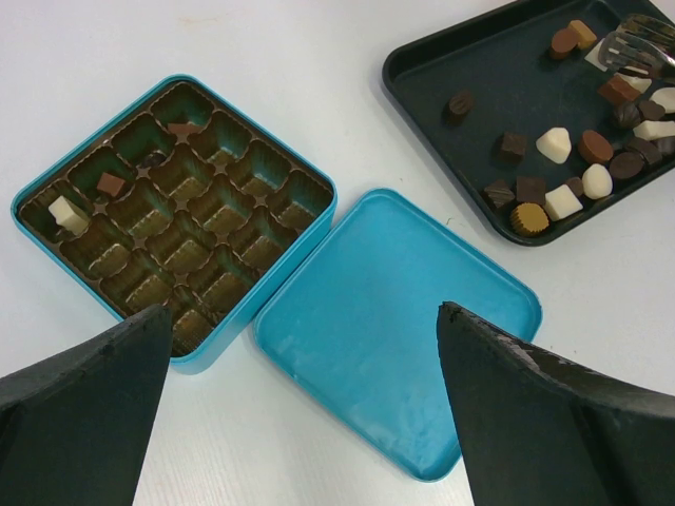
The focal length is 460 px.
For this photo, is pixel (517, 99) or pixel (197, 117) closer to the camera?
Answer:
Pixel (197, 117).
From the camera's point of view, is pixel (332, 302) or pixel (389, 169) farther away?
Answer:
Pixel (389, 169).
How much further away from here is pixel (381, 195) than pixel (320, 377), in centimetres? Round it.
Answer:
~7 cm.
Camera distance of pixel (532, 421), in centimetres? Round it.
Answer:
~9 cm.
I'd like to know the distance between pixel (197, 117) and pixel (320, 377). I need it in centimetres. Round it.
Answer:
~25 cm.
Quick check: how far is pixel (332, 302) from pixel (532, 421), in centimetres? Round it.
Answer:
~29 cm.
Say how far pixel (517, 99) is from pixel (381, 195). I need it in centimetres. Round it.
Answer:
~20 cm.
